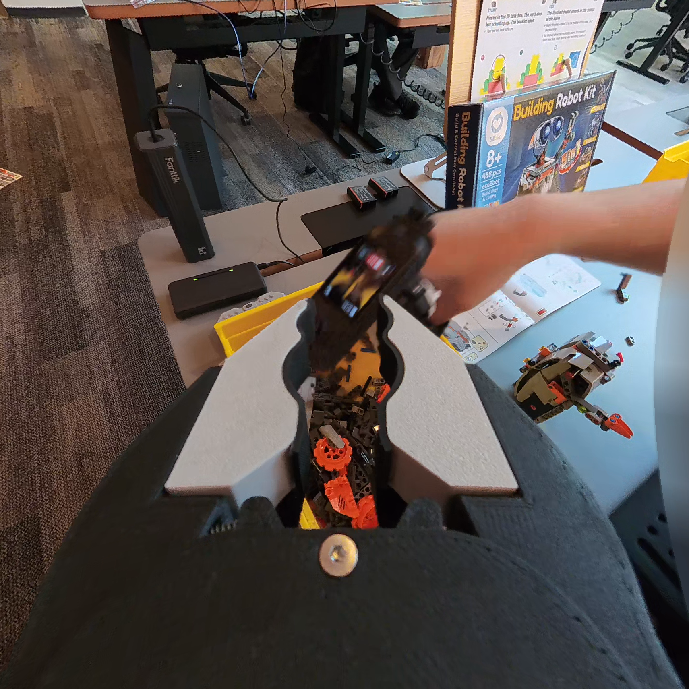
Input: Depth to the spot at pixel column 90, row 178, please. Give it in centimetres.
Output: The depth is 169.3 cm.
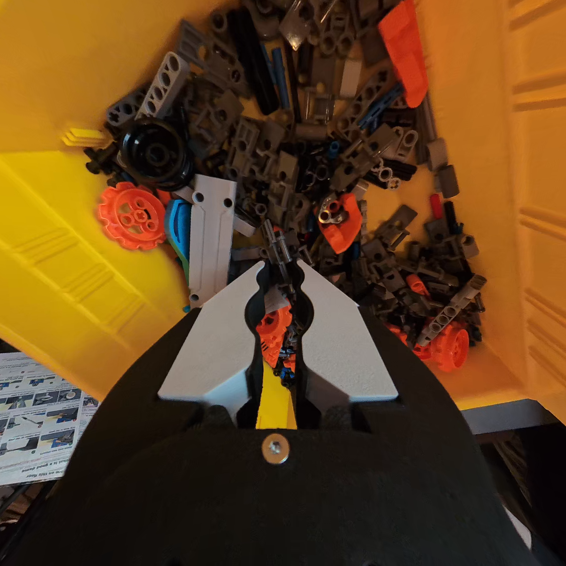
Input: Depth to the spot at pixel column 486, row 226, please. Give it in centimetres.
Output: The depth is 12.7 cm.
